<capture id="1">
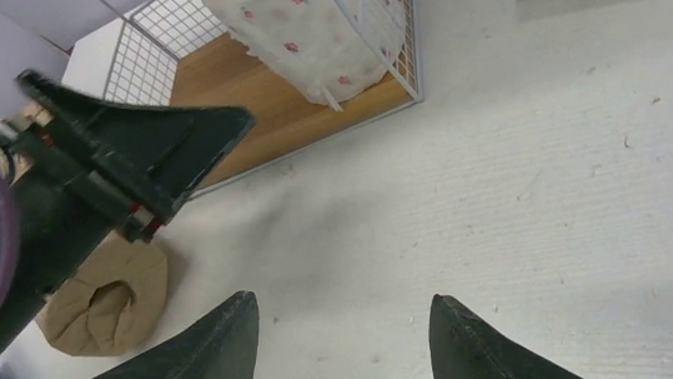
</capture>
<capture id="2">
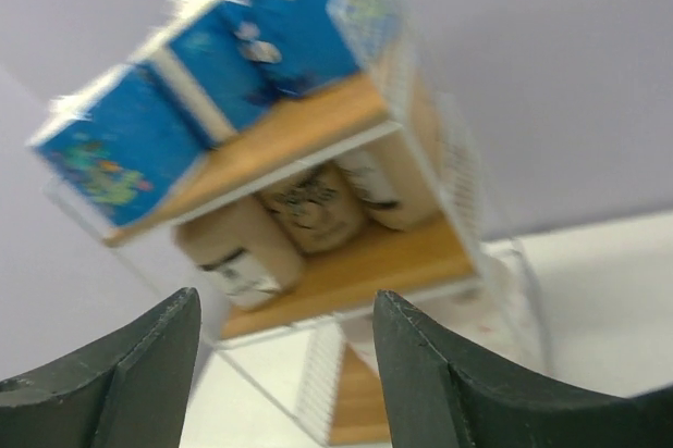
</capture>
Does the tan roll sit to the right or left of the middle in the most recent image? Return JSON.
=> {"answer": "left"}
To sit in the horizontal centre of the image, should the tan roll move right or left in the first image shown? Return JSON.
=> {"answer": "right"}
